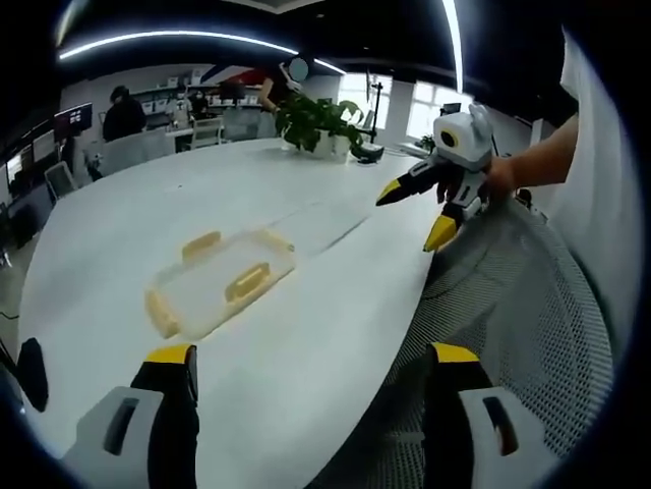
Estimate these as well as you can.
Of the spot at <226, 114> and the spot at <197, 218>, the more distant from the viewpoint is the spot at <226, 114>.
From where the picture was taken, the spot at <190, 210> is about 371 mm away.
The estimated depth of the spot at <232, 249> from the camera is 290 mm.
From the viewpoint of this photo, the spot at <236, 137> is 2502 mm away.
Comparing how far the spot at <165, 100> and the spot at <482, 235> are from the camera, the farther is the spot at <165, 100>.
